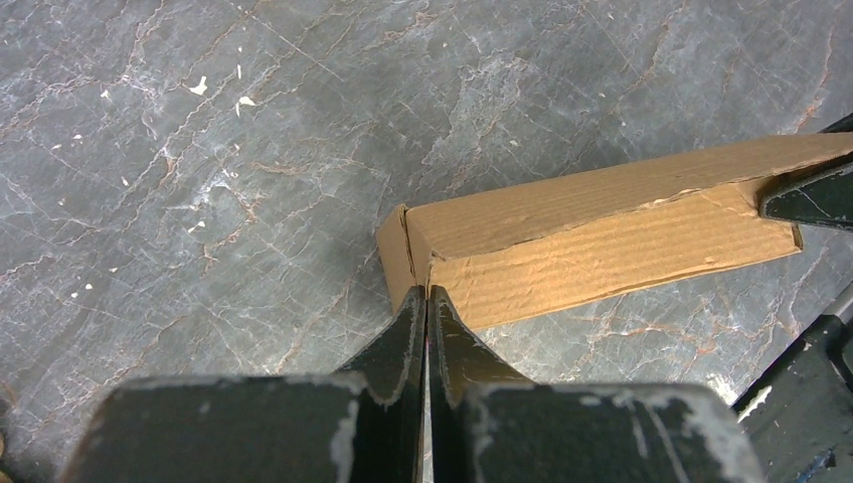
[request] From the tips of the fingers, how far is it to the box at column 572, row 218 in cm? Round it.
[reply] 5 cm.
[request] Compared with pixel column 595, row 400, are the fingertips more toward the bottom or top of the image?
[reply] Top.
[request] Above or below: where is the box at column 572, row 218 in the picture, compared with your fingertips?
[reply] Above.
